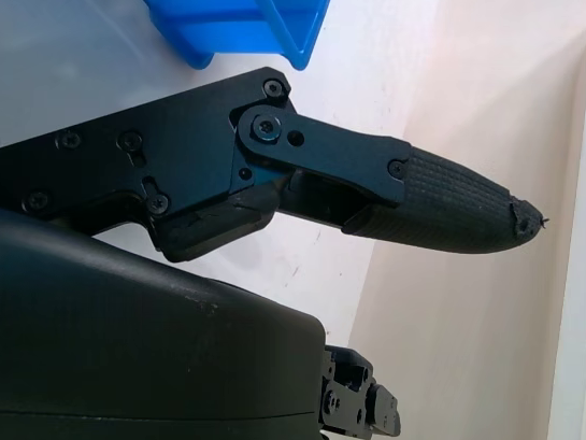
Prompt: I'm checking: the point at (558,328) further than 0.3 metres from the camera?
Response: Yes

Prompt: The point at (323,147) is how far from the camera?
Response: 8.6 centimetres

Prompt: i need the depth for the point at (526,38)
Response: 61.9 centimetres

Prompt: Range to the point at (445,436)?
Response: 64.4 centimetres

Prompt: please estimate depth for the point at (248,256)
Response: 32.5 centimetres

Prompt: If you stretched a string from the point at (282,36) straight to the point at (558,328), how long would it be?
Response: 50.5 centimetres

